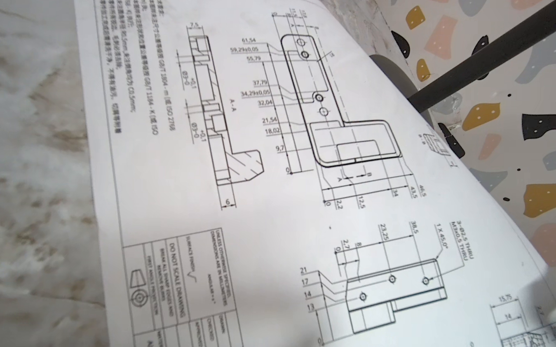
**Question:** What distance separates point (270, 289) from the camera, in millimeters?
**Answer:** 112 mm

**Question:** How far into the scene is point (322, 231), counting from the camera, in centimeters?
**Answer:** 13.1 cm

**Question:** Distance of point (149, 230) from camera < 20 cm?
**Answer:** yes

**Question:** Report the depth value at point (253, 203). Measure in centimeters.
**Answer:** 12.5 cm

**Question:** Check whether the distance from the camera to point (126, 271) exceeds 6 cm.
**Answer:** yes

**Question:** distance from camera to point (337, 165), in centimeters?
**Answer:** 15.1 cm

